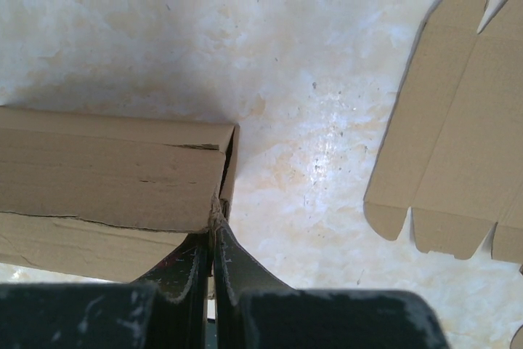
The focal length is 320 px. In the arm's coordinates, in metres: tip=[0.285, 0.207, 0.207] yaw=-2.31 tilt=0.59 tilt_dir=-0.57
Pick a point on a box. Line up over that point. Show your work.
Box: pixel (449, 172)
Where the gripper would land: (234, 145)
Error right in the image ≈ 0.221 m
Error up in the image ≈ -0.022 m
Image right, in the arm's axes = (cos(yaw), sin(yaw)) = (cos(-2.31), sin(-2.31)) = (-0.674, -0.739)
Image up, in the arm's axes = (-sin(yaw), cos(yaw)) = (0.739, -0.674)
Move = error right × image right + error up × image up = 0.221 × (-0.674, -0.739) + (-0.022) × (0.739, -0.674) = (-0.165, -0.148) m
Goal = tip + move = (0.285, 0.207) + (-0.165, -0.148) = (0.120, 0.059) m
Distance to move = √((-0.165)² + (-0.148)²) = 0.222 m
Already lined up (within 0.02 m)? 0.222 ≥ 0.02, so no
